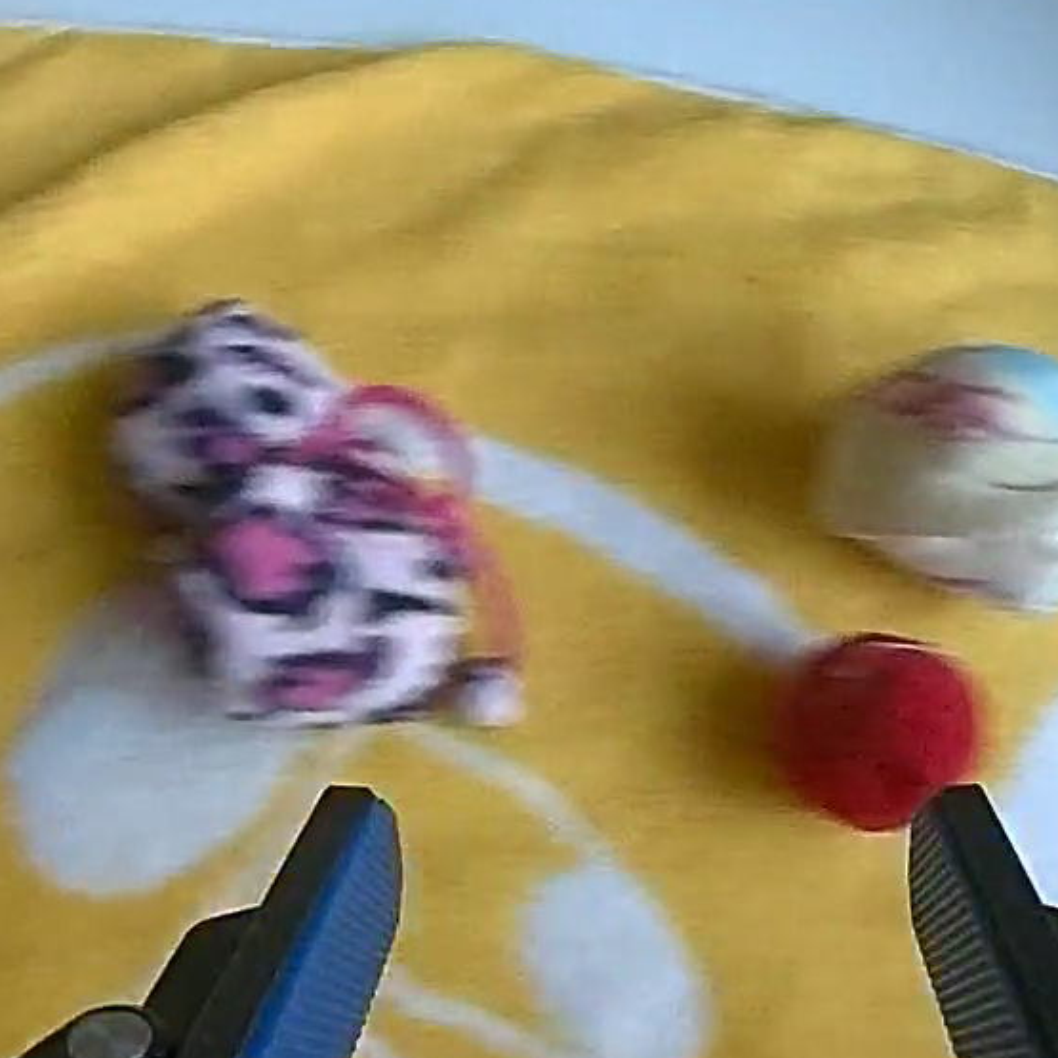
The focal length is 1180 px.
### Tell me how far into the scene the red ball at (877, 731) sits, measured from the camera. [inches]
~8 inches

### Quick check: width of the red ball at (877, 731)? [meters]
~0.04 meters

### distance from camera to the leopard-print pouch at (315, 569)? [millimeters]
~189 millimeters

